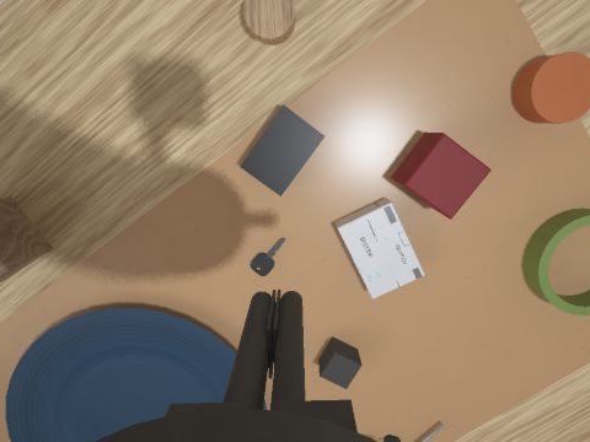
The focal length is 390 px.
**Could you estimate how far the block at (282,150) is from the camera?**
It's 31.1 centimetres away.

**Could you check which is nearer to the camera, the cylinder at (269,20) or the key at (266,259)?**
the cylinder

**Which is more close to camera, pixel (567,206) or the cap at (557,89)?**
The cap at (557,89) is closer.

